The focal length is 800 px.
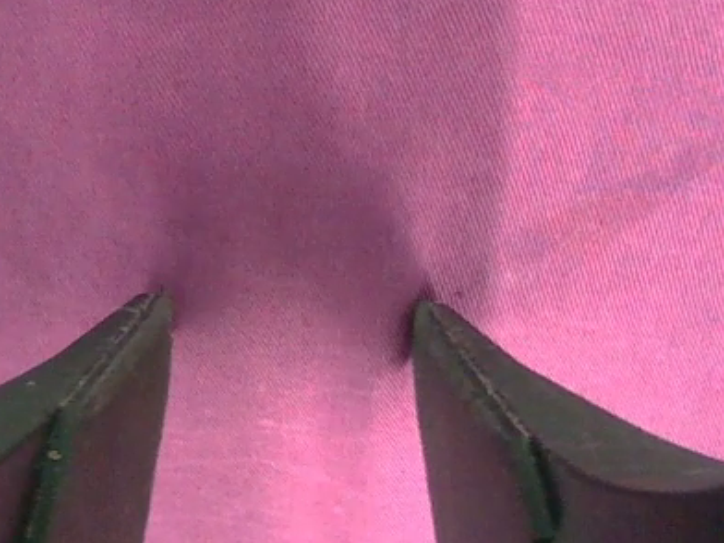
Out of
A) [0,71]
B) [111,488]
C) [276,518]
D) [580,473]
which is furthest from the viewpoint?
[276,518]

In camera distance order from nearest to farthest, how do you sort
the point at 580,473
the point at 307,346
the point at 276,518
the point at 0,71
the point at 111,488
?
1. the point at 580,473
2. the point at 111,488
3. the point at 0,71
4. the point at 307,346
5. the point at 276,518

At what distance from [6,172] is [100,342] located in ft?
0.135

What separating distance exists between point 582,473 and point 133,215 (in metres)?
0.094

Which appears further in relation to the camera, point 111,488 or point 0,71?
point 0,71

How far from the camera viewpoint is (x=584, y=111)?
0.432 feet

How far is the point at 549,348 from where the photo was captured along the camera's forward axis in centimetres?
15.6

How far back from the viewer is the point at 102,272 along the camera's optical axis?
143 mm

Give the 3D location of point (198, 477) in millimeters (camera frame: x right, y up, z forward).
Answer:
(-35, -43, 170)

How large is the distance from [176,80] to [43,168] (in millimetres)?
29

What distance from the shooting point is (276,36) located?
0.123 m

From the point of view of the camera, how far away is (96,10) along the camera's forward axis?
11.9 cm

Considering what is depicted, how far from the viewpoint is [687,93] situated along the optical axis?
0.131 m

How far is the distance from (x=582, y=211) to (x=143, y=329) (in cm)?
7.7

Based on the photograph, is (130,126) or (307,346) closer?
(130,126)

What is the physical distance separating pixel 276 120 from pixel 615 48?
5.5cm

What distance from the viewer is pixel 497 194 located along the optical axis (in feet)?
0.455

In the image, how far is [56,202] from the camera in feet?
0.445

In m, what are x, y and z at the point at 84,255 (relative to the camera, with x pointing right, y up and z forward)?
(-0.051, 0.003, 0.141)

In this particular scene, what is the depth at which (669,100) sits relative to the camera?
0.131m

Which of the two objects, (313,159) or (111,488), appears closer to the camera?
(111,488)

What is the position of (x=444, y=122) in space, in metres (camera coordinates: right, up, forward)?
(0.013, 0.025, 0.132)

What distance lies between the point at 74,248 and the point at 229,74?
4.4cm
